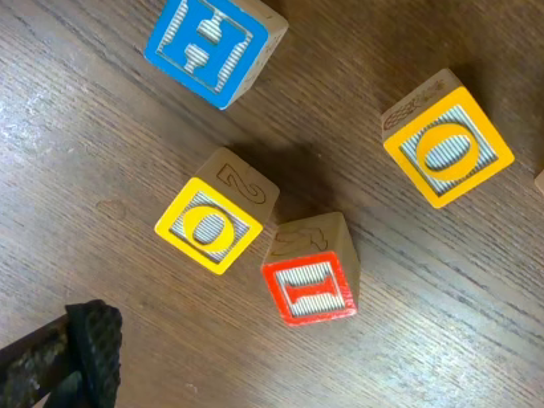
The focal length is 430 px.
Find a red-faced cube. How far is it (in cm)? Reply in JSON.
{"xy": [312, 266], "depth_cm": 15.5}
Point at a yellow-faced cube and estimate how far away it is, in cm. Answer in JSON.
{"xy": [445, 145], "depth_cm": 13.2}
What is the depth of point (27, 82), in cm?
17.0
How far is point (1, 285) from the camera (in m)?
0.216
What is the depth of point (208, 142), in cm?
17.2
